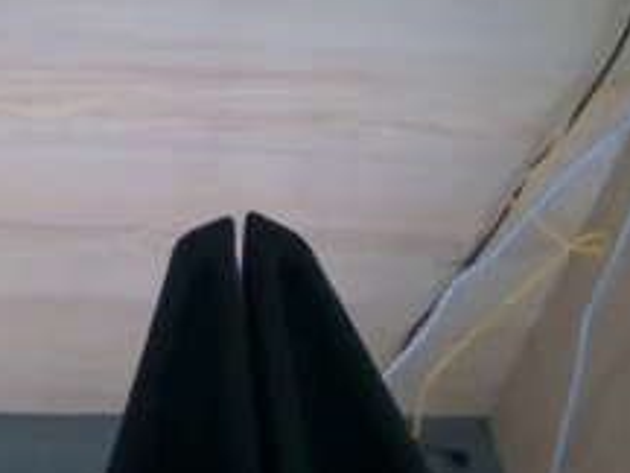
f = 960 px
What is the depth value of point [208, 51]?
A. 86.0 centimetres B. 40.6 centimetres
A.

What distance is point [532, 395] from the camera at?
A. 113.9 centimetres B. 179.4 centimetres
A.

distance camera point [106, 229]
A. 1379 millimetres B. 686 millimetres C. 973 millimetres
C.

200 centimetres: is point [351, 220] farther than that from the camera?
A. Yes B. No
B.

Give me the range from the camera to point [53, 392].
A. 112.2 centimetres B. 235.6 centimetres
A.

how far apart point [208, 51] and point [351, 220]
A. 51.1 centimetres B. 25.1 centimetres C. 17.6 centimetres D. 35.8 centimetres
B.

